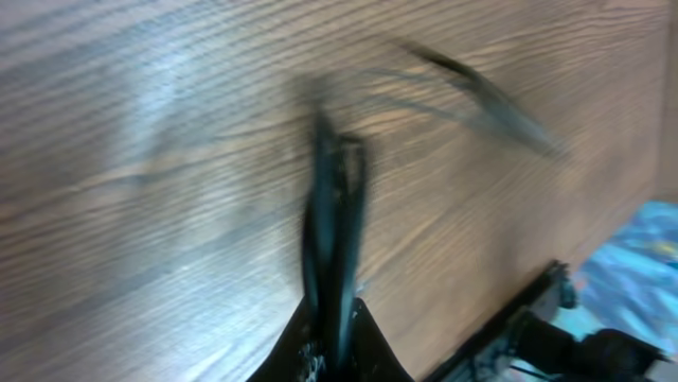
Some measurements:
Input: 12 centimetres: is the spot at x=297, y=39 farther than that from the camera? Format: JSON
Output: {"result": true}
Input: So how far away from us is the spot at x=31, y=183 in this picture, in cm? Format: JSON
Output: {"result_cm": 20.1}
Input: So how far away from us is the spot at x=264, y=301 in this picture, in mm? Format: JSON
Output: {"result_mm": 297}
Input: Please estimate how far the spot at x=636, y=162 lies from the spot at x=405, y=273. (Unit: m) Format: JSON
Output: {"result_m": 0.606}
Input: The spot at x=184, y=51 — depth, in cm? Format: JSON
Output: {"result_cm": 23.0}
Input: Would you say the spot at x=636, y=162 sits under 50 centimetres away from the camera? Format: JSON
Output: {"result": false}
